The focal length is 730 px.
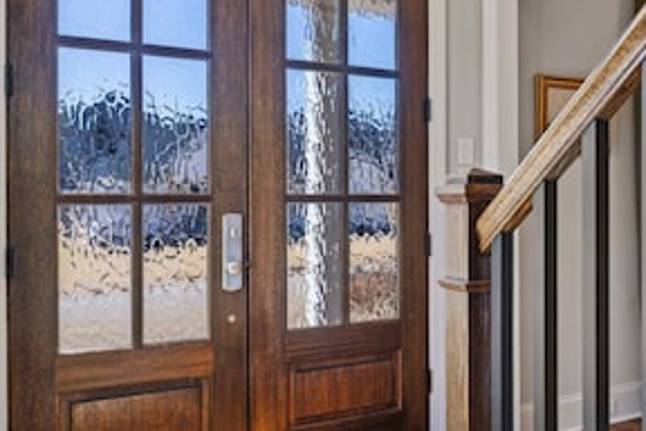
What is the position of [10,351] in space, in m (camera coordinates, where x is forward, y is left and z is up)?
(2.47, 0.97, -0.43)

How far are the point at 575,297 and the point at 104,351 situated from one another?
216 centimetres

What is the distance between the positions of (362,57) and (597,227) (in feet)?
6.54

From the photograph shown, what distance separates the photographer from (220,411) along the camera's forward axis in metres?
2.71

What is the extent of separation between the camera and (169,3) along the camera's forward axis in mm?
2599

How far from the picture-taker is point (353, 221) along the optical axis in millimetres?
2887

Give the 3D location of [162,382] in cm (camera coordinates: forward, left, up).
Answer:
(263, 54, -58)

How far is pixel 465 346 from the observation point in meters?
1.35

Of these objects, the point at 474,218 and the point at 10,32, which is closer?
the point at 474,218

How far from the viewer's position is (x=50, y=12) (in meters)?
2.47

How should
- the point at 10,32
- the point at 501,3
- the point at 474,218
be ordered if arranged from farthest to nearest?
the point at 501,3, the point at 10,32, the point at 474,218

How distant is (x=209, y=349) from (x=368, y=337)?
0.63 m

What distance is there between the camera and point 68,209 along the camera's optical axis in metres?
2.51

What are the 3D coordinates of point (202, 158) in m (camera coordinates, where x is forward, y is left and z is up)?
(2.65, 0.41, 0.20)

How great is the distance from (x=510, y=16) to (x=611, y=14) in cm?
78

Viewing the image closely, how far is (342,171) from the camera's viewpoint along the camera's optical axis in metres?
2.85

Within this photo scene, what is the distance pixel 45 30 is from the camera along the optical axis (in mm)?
2468

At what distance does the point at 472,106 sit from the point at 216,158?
3.71ft

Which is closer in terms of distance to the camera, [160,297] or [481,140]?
[160,297]

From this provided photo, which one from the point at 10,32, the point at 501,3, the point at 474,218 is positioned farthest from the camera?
the point at 501,3

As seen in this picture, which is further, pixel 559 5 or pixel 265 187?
pixel 559 5

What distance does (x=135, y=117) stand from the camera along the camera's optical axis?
101 inches

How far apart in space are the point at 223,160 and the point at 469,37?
1210mm
